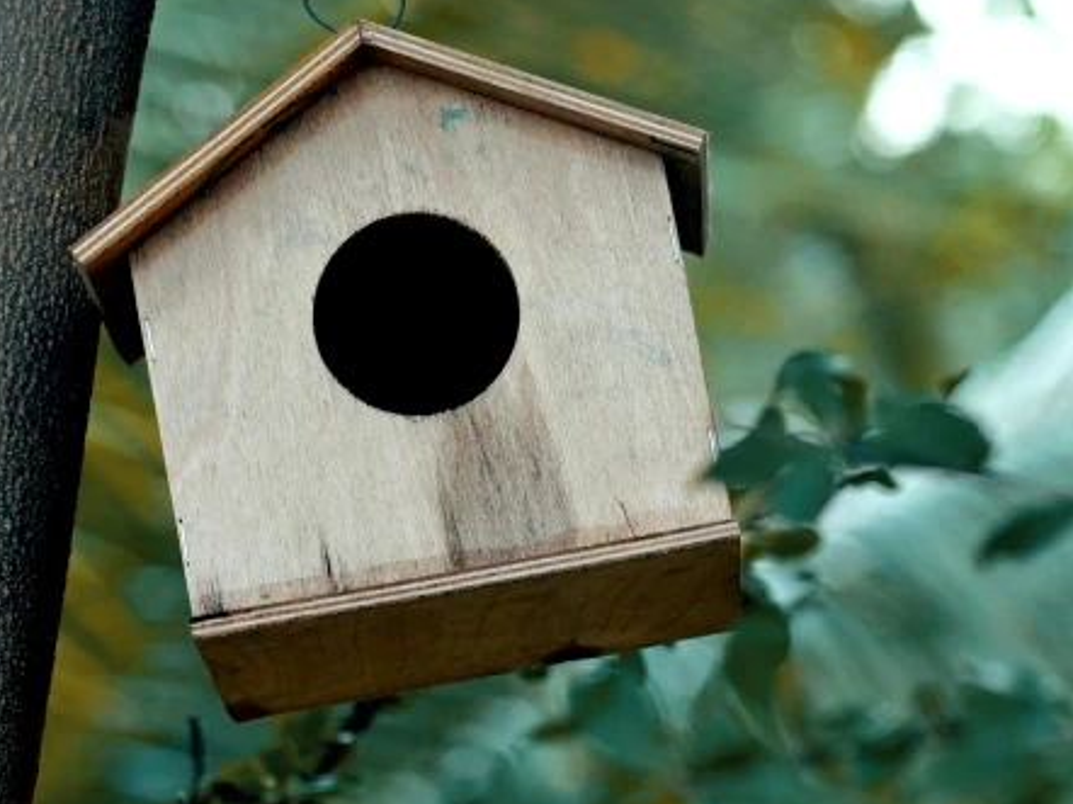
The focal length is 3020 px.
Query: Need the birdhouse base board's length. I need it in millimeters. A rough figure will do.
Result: 139 millimetres
